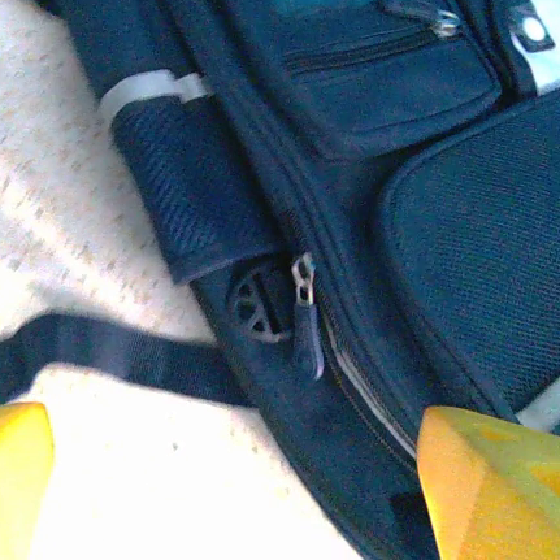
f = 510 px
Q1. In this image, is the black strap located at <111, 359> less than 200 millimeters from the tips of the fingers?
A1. yes

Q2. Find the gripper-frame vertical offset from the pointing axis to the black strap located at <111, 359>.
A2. down 70 millimeters

